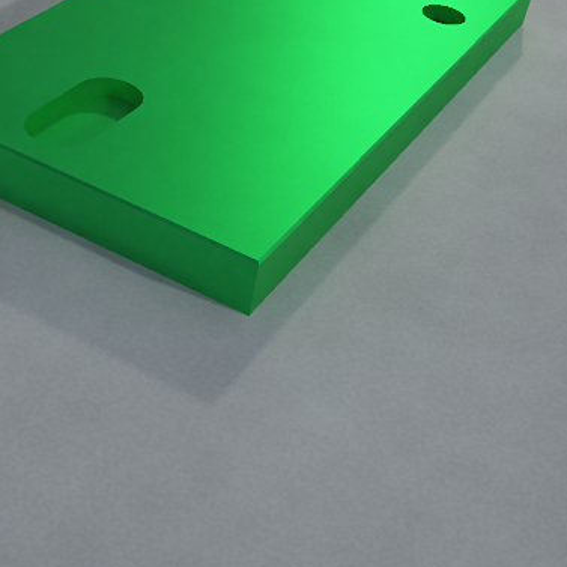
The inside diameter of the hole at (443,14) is 1.0 cm.
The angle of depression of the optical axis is 37°.
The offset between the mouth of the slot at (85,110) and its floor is 0.4 cm.
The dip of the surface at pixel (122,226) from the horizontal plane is 90°.
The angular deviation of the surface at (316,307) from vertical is 90°.
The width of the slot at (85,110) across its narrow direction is 1.3 cm.
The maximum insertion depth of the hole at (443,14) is 0.4 cm.
